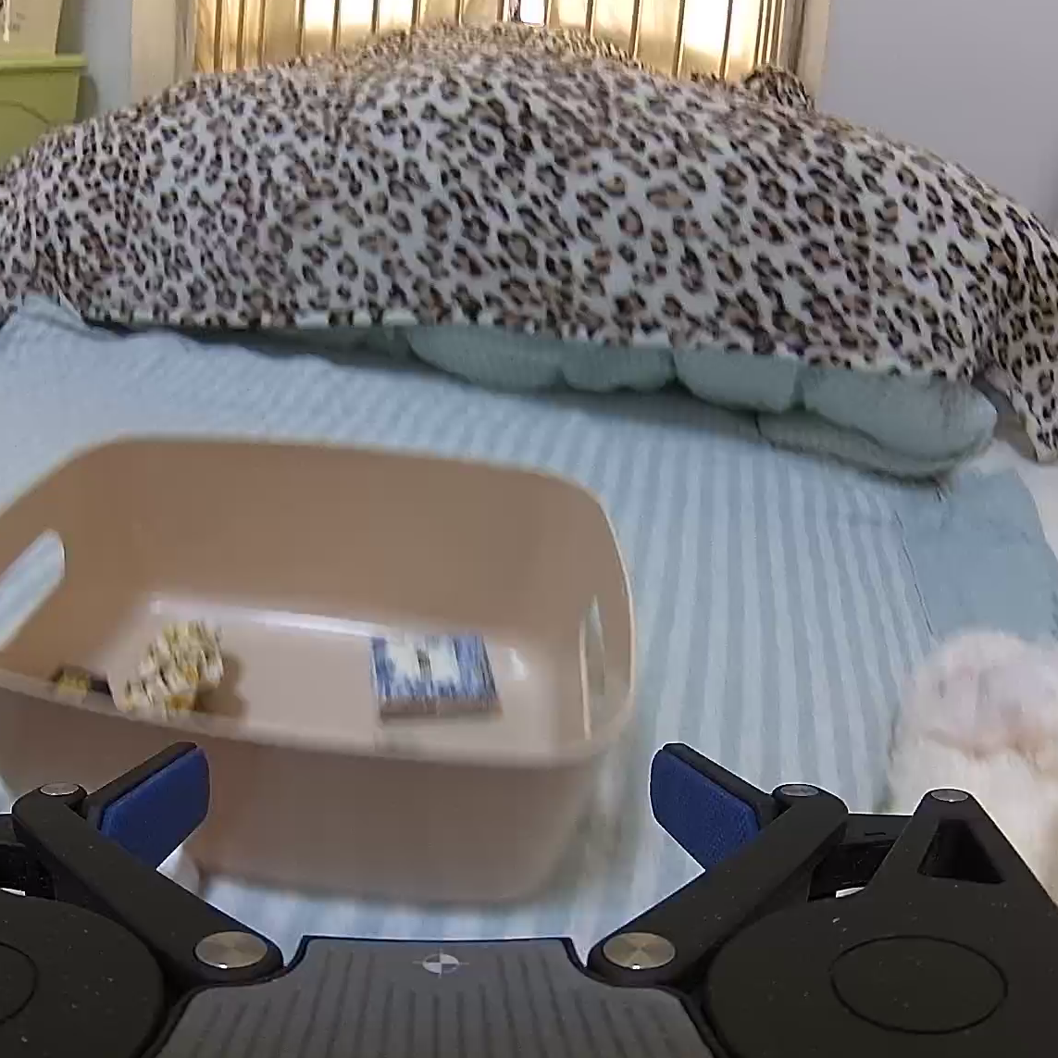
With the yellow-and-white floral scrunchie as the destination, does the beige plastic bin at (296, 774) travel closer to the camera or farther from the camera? farther
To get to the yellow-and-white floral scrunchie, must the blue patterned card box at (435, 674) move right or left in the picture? left
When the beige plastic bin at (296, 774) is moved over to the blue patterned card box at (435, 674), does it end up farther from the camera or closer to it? farther
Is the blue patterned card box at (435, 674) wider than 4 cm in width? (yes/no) yes
